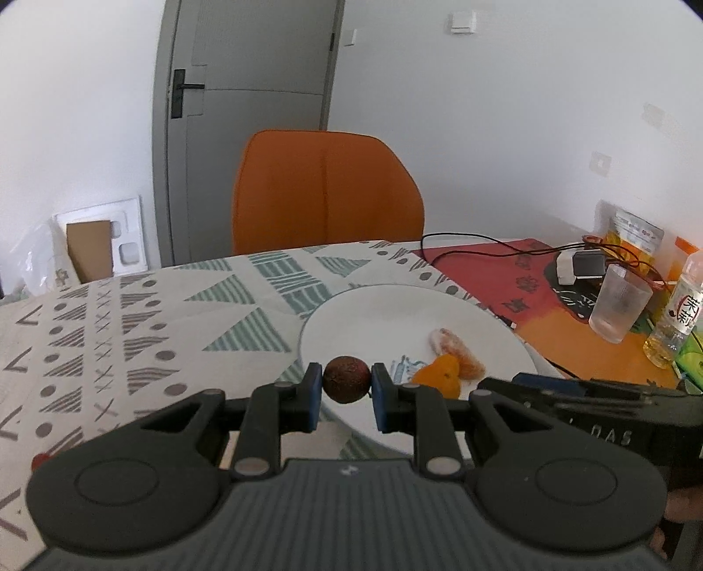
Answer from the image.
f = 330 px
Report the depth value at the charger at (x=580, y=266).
0.497 m

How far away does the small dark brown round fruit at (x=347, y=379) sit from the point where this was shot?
0.136 m

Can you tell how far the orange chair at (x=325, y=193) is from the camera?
0.737 m

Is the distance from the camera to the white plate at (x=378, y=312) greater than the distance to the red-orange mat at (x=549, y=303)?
no

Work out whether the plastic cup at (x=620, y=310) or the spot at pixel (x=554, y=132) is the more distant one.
the spot at pixel (x=554, y=132)

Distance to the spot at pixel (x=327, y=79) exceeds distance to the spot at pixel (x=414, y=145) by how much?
0.321 m

